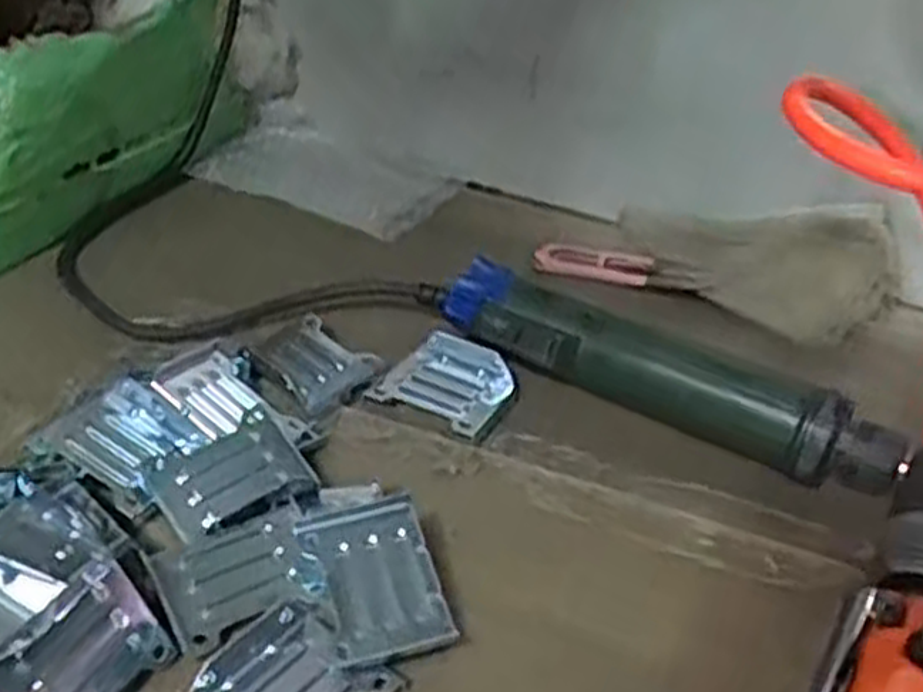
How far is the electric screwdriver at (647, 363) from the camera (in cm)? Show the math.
Opposite edges: (455, 282), (902, 474)
True size parallel to the image plane ≈ 23.1 cm
Apparent size = √((902 - 455)² + (474 - 282)²) = 486 px
Focal length ≈ 1000 px
Distance from the camera = focal length × true size / apparent size = 1000 × 23.1 / 486 = 47.5 cm
